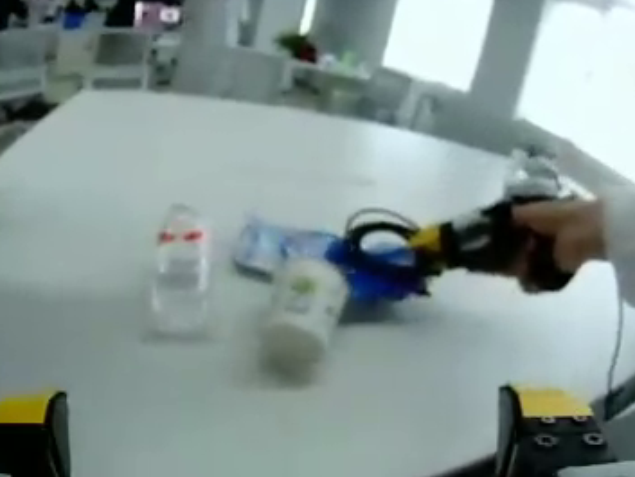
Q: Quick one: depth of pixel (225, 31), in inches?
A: roughly 94.2 in
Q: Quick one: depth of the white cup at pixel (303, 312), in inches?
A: roughly 11.9 in
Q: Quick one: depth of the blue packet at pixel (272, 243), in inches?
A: roughly 18.0 in
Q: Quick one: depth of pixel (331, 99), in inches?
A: roughly 130.6 in
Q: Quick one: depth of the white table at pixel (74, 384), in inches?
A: roughly 9.2 in
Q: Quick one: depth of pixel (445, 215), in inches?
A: roughly 28.8 in
